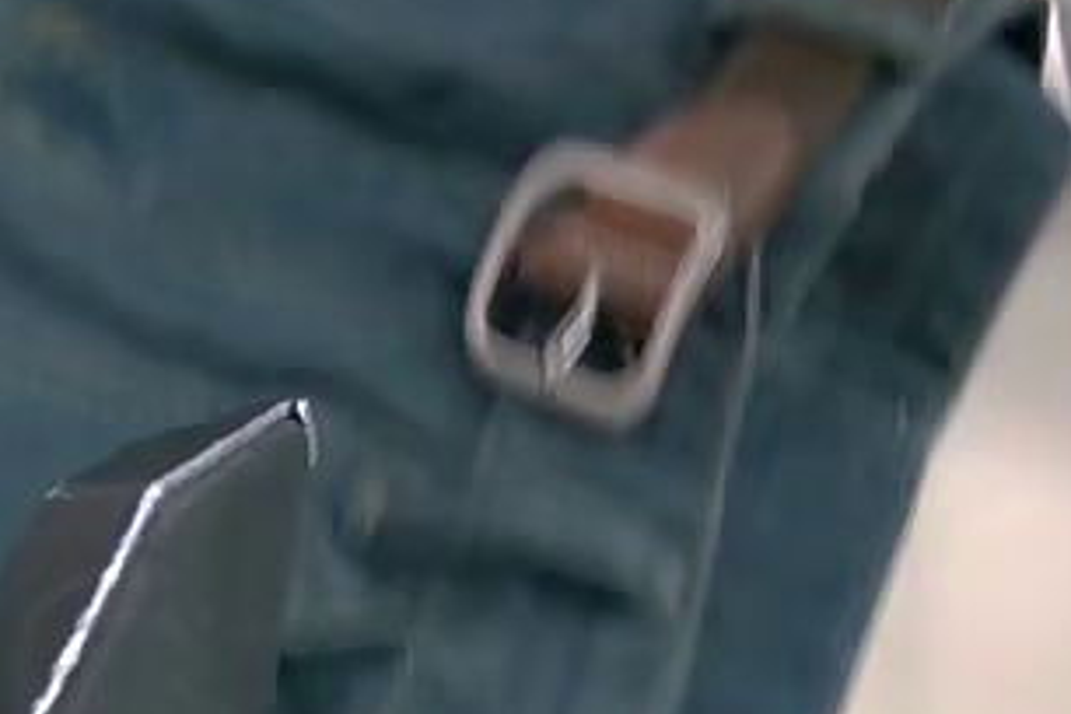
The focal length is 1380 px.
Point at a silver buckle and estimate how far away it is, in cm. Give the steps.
Pixel: (610, 400)
Edge pixels: (543, 402), (640, 166)
Apparent span = √((640 − 543)² + (402 − 166)²) = 255 px
Actual span ≈ 4.9 cm
Depth = focal length × actual span / apparent span = 1380 × 4.9 / 255 = 26.5 cm
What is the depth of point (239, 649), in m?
0.086
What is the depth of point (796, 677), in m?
0.220
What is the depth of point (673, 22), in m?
0.358
